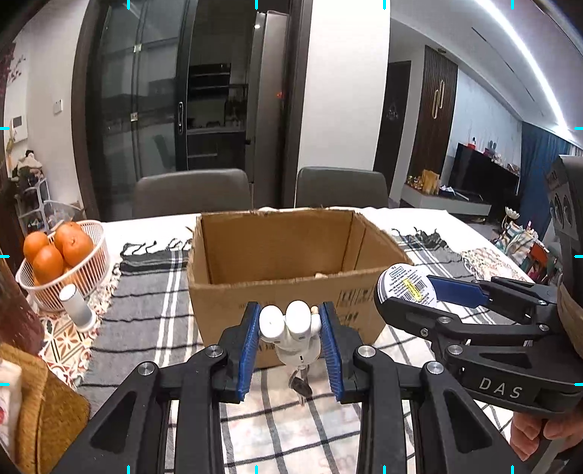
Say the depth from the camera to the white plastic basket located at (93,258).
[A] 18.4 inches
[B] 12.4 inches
B
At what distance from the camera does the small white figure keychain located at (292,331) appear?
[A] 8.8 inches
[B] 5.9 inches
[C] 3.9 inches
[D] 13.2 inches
C
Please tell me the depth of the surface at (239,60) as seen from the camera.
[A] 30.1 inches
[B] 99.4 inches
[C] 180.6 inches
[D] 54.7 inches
B
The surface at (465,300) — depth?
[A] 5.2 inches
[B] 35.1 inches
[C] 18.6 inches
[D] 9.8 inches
A
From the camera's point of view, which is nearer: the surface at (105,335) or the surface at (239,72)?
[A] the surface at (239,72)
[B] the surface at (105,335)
B
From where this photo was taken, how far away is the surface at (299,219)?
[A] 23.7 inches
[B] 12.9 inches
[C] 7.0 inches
B
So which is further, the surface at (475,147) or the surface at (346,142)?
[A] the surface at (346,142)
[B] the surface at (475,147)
B
